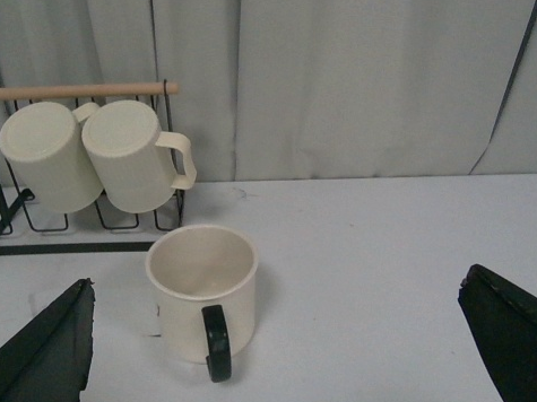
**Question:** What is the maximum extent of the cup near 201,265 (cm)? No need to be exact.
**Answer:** 12 centimeters

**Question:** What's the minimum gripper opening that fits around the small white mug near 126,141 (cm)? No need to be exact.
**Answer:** 9 centimeters

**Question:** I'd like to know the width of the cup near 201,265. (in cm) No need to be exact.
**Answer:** 8 centimeters

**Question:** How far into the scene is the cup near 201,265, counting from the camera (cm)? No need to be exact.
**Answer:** 43 centimeters

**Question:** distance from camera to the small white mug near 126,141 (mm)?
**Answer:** 424 millimeters

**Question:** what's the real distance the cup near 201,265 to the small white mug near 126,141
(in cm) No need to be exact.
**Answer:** 14 centimeters

